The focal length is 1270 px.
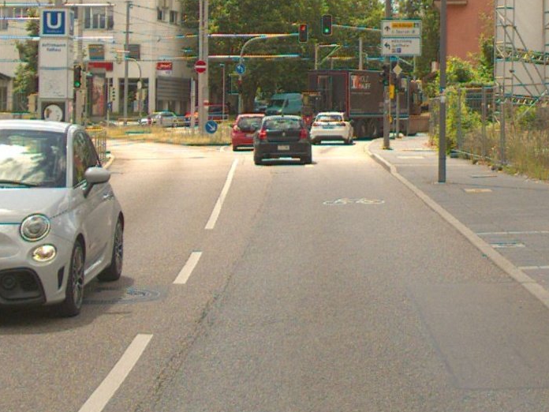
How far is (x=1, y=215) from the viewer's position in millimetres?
10081

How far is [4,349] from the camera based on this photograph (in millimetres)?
9003

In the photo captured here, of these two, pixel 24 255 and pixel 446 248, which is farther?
pixel 446 248

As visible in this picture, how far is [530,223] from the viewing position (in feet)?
58.2

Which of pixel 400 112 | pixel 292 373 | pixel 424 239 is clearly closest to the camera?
pixel 292 373

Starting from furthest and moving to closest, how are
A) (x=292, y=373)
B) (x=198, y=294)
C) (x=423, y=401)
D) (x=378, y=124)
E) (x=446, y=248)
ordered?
(x=378, y=124)
(x=446, y=248)
(x=198, y=294)
(x=292, y=373)
(x=423, y=401)

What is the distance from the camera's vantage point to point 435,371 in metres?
7.78

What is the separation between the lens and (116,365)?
828 centimetres

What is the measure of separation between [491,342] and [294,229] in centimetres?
959

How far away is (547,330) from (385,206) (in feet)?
42.0

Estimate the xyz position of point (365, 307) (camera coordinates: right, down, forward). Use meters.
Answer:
(0.76, 0.80, 10.65)

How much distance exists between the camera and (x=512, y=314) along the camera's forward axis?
391 inches

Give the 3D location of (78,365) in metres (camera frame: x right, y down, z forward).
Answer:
(-1.25, 0.97, 8.37)

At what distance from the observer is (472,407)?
6.86m

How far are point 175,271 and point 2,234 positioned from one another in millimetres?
3944

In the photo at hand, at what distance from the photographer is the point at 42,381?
25.7ft

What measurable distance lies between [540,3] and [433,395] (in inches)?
1356

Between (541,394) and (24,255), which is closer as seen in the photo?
(541,394)

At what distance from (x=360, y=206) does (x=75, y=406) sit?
15466 mm

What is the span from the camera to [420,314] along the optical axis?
10.1 m

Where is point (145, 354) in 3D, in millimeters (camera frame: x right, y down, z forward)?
(-849, 934, 8611)

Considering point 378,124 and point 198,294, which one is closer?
point 198,294

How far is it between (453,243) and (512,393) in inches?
329
